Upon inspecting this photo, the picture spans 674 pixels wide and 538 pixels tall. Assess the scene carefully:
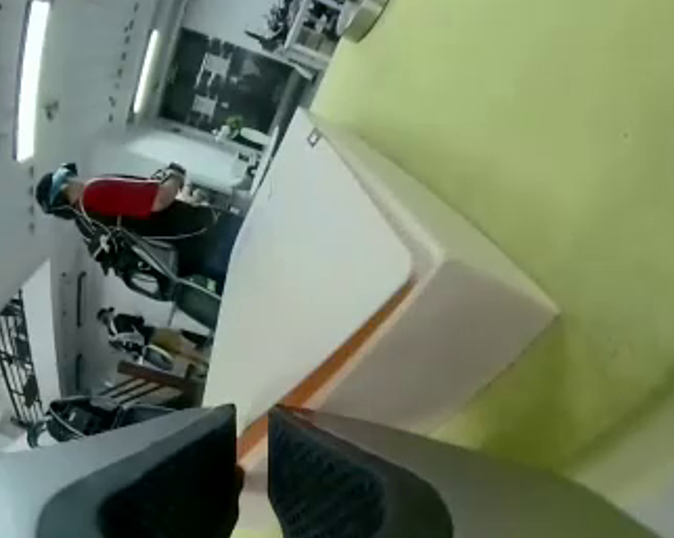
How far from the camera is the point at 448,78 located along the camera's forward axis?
0.632 feet

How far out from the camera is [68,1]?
5.325 ft

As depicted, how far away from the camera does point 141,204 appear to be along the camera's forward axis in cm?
108.9

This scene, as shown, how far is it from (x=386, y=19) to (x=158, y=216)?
1169mm

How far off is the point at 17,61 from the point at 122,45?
220.2cm

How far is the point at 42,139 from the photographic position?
2.162 m

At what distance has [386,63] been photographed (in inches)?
11.47

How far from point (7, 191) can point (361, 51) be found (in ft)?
11.197

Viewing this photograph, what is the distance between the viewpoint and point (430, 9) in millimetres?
231

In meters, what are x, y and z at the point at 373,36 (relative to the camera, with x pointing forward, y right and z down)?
(0.348, 0.060, -0.287)

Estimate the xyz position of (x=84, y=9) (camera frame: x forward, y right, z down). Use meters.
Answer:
(1.923, -2.370, -2.688)

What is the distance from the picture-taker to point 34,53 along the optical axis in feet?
4.001

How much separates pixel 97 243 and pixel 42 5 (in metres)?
1.834

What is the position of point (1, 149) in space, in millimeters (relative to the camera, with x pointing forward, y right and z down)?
(1594, -2771, -1027)

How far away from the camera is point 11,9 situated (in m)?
1.058

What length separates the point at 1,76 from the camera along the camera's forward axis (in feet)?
4.182

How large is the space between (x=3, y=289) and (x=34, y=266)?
1.640 feet

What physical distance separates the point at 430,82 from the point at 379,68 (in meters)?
0.123
